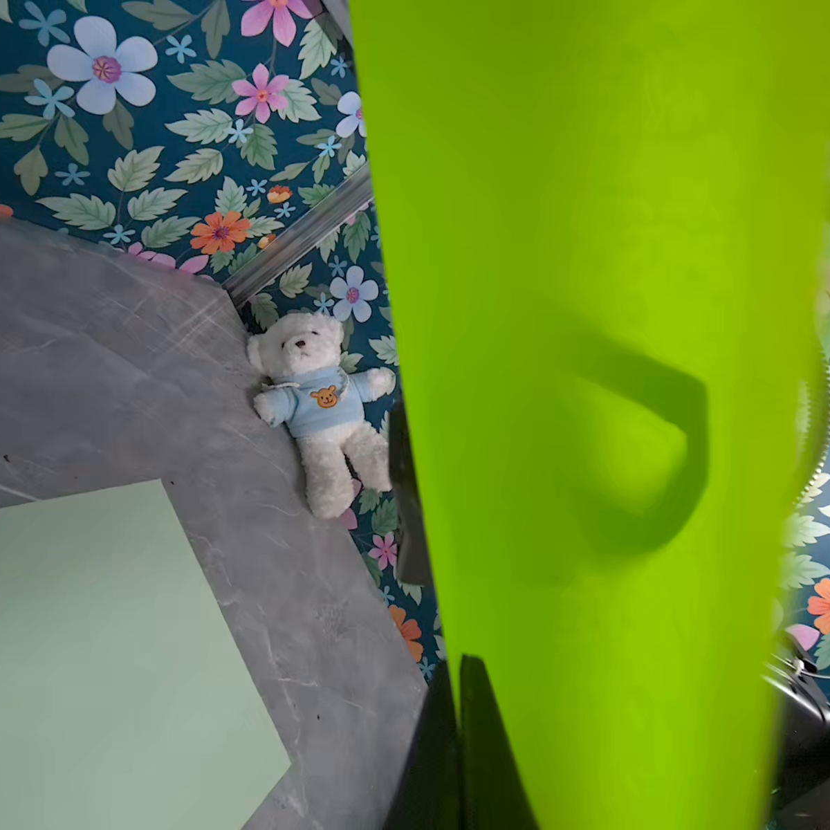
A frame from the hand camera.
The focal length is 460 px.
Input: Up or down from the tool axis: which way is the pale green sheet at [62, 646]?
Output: Move down.
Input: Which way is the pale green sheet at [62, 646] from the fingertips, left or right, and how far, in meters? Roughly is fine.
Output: Just about 0.30m left.
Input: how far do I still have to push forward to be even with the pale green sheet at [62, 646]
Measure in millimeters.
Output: 176mm ahead.
